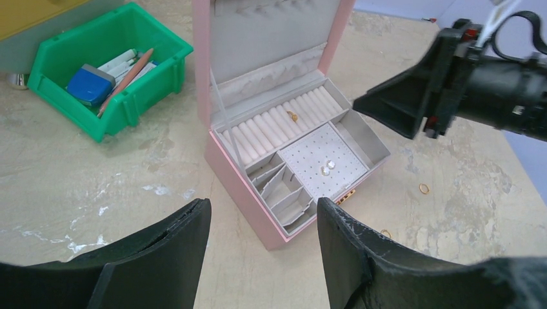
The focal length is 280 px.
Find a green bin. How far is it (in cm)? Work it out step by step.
Position in the image: (126, 29)
Opposite edges: (69, 118), (151, 16)
Size in pixels = √((151 − 69)² + (118 − 16)²) = 131 px
Physical size ≈ 18.4 cm
Distance from the camera = focal length × physical size ÷ size in pixels = 280 × 18.4 ÷ 131 = 39.3 cm
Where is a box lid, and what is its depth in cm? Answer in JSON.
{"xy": [266, 41], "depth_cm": 33.5}
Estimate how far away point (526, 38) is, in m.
0.667
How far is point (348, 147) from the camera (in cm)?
42.3
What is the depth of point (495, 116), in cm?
23.1
